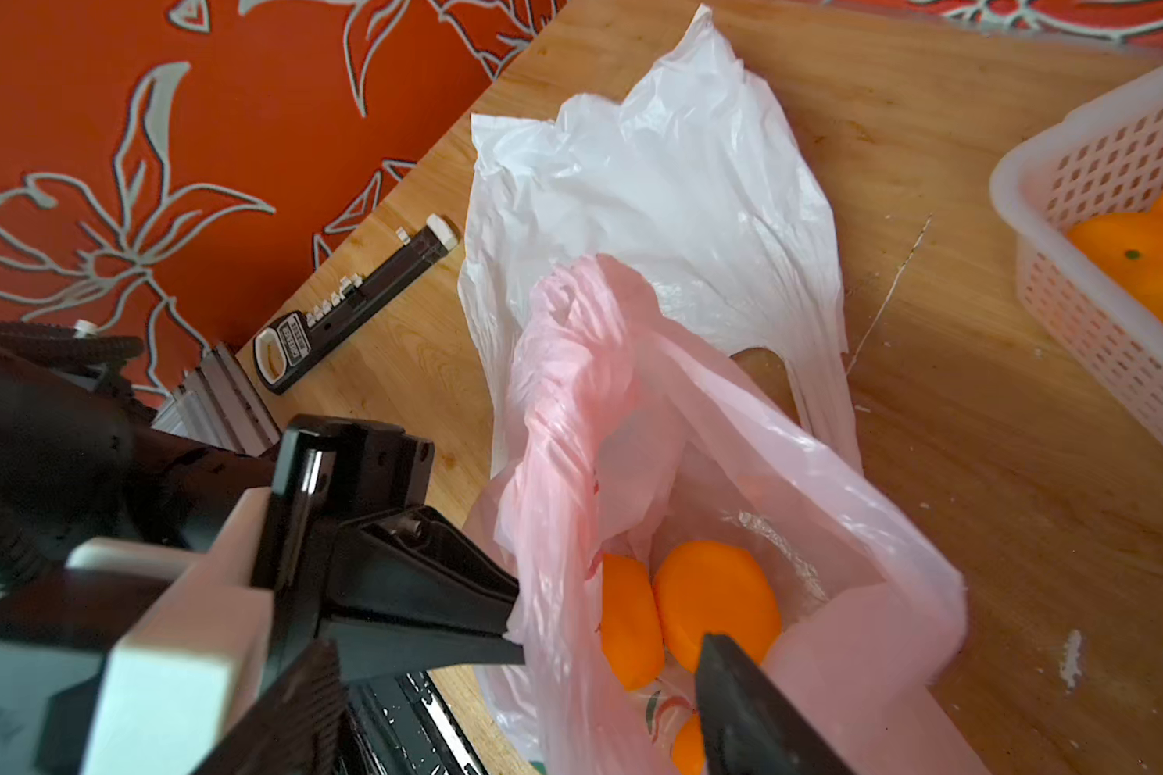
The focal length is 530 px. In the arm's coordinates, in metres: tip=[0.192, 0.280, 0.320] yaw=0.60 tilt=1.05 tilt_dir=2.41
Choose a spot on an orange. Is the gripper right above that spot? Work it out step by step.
Orange: at (717, 595)
Going straight down, the gripper lands at: (610, 681)
Gap right in the image ~ 0.020 m
Gap up in the image ~ 0.049 m
Image right, in the arm's axes = (cos(yaw), sin(yaw)) = (cos(0.60), sin(0.60)) = (0.825, 0.565)
Image up, in the arm's axes = (-sin(yaw), cos(yaw)) = (-0.565, 0.825)
Move = gap right * image right + gap up * image up = 0.020 * (0.825, 0.565) + 0.049 * (-0.565, 0.825) = (-0.011, 0.052) m
Target = tip + move = (0.192, 0.280) + (-0.011, 0.052) = (0.181, 0.332) m
Distance to move = sqrt((-0.011)**2 + 0.052**2) = 0.053 m
Lined up (within 0.02 m)? 0.053 >= 0.02, so no
